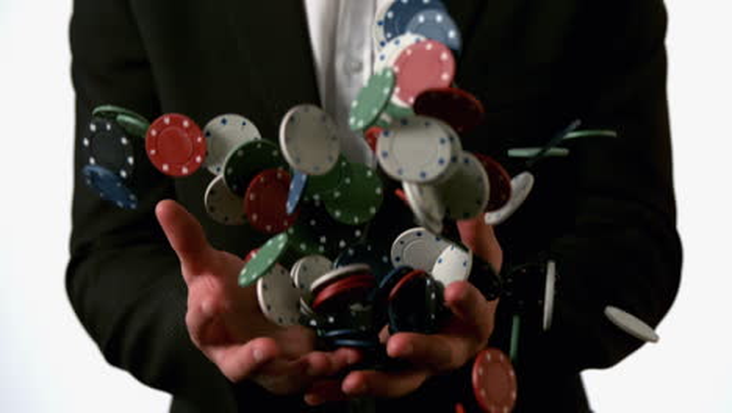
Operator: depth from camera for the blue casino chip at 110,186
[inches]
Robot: around 30.6 inches
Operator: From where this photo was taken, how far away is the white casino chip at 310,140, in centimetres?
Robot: around 67.7 centimetres
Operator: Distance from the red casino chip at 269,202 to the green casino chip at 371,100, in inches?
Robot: around 3.5 inches
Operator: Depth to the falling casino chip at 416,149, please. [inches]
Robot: around 25.8 inches
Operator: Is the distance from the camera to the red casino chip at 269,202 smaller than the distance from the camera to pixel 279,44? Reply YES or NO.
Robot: YES
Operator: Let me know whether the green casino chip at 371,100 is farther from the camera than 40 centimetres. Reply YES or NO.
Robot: YES
